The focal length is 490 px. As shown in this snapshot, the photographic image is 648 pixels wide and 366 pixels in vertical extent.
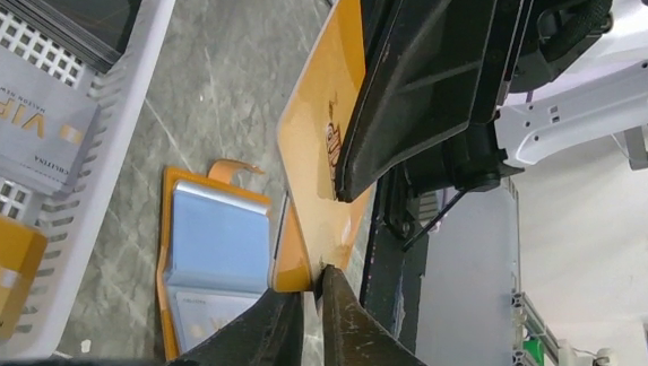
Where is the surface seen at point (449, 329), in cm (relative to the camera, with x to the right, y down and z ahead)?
(17.9, 20.8, 67.8)

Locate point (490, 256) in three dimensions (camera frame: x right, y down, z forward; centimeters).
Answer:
(30.9, 13.8, 89.1)

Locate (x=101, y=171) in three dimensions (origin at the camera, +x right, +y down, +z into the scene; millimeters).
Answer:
(-119, -6, 264)

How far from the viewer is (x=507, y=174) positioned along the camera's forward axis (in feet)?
1.854

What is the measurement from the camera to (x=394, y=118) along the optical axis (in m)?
0.150

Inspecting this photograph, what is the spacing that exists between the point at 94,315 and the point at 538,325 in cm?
95.9

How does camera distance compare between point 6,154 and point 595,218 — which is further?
point 595,218

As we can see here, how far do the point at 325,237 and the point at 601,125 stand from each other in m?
0.448

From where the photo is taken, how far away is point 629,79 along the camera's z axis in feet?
1.465

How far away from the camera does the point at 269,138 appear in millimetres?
450

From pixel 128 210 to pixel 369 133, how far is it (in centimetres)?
23.0

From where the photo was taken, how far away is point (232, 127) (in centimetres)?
41.4

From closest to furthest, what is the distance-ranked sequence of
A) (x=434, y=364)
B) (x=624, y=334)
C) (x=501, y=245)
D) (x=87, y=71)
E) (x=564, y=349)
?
(x=87, y=71)
(x=434, y=364)
(x=501, y=245)
(x=564, y=349)
(x=624, y=334)

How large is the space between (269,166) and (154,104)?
120mm

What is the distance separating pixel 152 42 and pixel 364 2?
0.672 ft

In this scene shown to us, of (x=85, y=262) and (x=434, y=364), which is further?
(x=434, y=364)

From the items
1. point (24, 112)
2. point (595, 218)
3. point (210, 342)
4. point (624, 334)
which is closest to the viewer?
point (210, 342)

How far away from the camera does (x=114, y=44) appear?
32.0 cm

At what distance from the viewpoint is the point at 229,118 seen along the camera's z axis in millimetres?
414

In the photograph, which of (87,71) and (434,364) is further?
(434,364)

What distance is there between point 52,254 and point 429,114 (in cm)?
20.1

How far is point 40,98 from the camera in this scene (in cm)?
26.6

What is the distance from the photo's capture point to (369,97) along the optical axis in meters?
0.138
